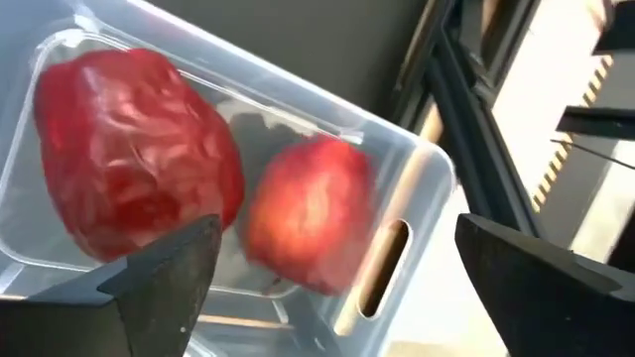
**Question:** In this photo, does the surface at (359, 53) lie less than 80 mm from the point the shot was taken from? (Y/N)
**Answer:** N

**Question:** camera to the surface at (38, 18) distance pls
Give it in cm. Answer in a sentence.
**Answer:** The surface at (38, 18) sits 14 cm from the camera.

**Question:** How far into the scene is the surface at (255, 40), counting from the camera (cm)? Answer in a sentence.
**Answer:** The surface at (255, 40) has a depth from the camera of 18 cm.

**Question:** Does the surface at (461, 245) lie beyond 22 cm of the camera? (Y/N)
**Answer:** N

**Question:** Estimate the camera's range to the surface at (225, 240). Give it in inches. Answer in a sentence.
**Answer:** The distance between the lens and the surface at (225, 240) is 8 in.

